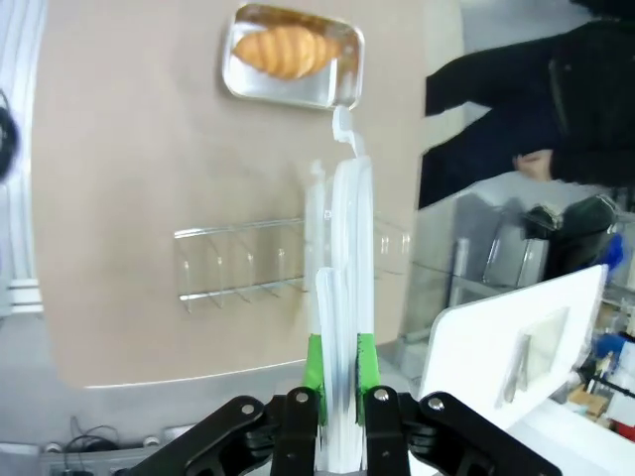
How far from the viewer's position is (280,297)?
531 millimetres

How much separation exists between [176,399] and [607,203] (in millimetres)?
2344

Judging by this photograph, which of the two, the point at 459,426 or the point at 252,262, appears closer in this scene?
the point at 459,426

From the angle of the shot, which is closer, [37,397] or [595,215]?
[37,397]

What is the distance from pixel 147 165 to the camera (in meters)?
0.41

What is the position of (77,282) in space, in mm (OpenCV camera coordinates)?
(-311, 45, 393)

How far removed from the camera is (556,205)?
97.31 inches

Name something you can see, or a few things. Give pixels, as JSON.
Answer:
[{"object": "clear lid", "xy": [347, 228]}]

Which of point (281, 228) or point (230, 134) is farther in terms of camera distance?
point (281, 228)

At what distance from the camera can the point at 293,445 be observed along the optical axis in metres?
0.08

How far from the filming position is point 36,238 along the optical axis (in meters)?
0.36

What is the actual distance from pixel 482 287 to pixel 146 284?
188.9cm

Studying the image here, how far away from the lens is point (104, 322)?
1.375 ft

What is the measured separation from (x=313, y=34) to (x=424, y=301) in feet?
5.69

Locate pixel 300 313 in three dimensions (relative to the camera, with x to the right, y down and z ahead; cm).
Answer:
(-2.8, 10.3, 55.3)

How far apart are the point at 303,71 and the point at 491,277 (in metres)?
2.16

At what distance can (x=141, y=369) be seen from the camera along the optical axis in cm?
45.5

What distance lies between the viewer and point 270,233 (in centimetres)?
50.2
